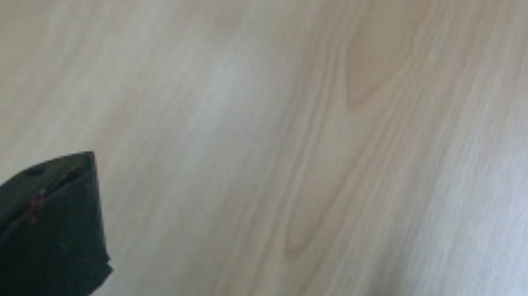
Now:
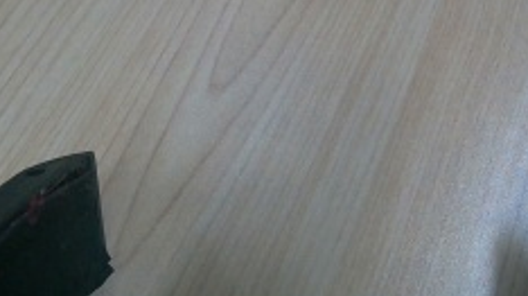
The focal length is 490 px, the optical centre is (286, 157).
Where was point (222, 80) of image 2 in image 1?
[295, 244]
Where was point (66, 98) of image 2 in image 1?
[163, 255]
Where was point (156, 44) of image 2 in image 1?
[237, 206]
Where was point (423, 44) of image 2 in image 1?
[457, 218]
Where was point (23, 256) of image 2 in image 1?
on the gripper
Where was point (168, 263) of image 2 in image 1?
out of view
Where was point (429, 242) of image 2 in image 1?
out of view
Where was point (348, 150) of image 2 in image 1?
out of view
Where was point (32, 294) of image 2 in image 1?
on the gripper
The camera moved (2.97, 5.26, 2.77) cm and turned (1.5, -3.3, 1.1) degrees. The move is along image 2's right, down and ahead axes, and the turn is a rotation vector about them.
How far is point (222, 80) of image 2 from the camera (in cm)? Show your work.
Same point in image 1: (295, 244)
Lens distortion: small
Without the rotation = (295, 244) rotated by (-1.5, 3.3, -1.1) degrees = (325, 257)
Shift in y = 257 - 80 = 177 px
Pixels from centre = 257 - 157 = 100 px
Depth = (focal length * move down - pixels from centre * move ahead) / shift = (490 * 5.26 - 100 * 2.77) / 177 = (2577.4 - 277) / 177 = 2300.4 / 177 = 13.0 cm
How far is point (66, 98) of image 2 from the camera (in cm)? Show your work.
Same point in image 1: (163, 255)
Lens distortion: small
Without the rotation = (163, 255) rotated by (-1.5, 3.3, -1.1) degrees = (194, 269)
Shift in y = 269 - 98 = 171 px
Pixels from centre = 269 - 157 = 112 px
Depth = (focal length * move down - pixels from centre * move ahead) / shift = (490 * 5.26 - 112 * 2.77) / 171 = (2577.4 - 310.24) / 171 = 2267.16 / 171 = 13.3 cm
